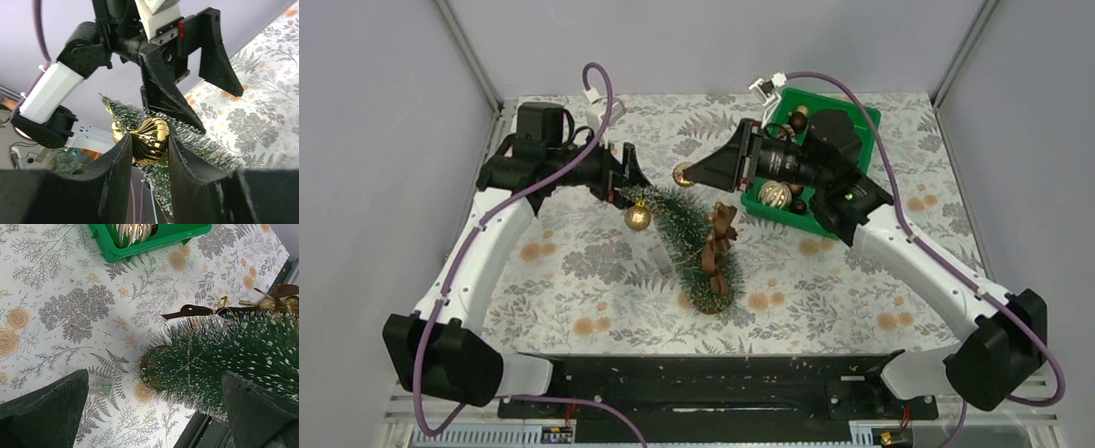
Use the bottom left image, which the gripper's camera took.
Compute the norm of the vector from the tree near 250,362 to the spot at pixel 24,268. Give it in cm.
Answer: Approximately 36.2cm
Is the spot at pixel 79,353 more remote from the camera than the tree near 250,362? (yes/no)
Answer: Yes
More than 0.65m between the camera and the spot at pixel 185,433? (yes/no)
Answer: No
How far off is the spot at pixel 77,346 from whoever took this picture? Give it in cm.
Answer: Approximately 38.4cm
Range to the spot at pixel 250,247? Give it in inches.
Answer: Approximately 24.9in
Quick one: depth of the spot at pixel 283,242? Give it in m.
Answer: Approximately 0.734m
